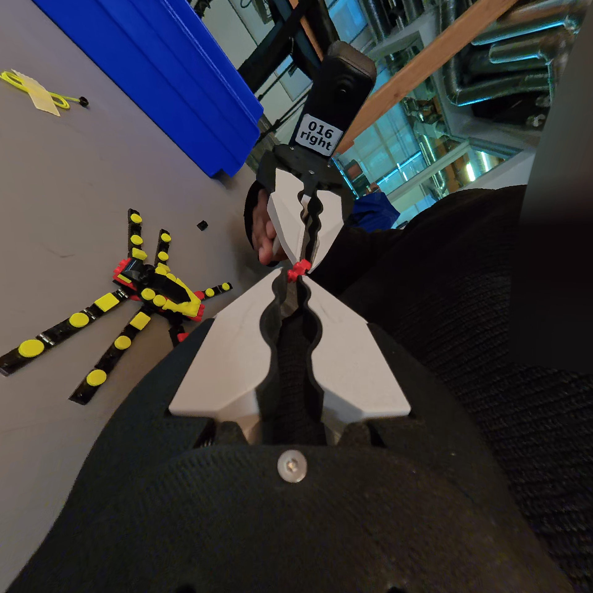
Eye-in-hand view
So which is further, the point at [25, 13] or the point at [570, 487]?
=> The point at [25, 13]
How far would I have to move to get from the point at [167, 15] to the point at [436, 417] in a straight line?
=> 403 mm
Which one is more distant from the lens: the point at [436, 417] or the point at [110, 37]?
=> The point at [110, 37]
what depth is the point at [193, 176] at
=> 336 mm
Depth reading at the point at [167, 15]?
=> 252 mm
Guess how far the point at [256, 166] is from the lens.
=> 3299 mm
